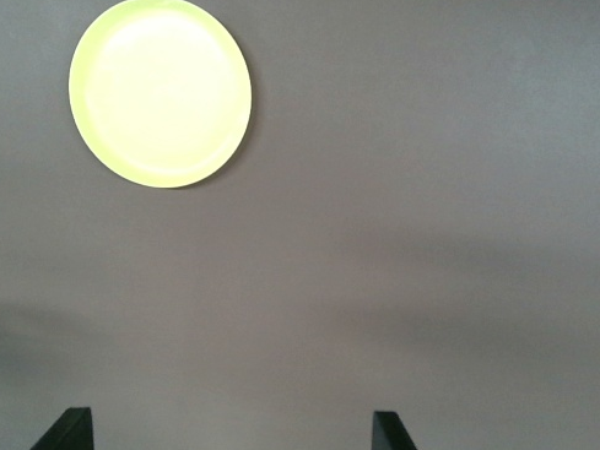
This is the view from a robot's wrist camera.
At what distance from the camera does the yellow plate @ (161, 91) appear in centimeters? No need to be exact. approximately 49 cm
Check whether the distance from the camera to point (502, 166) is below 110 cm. yep
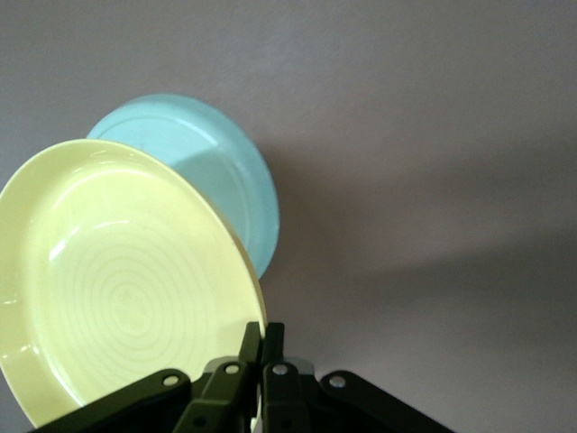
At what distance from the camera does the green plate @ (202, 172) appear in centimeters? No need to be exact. approximately 25 cm
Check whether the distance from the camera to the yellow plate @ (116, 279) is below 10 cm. nope
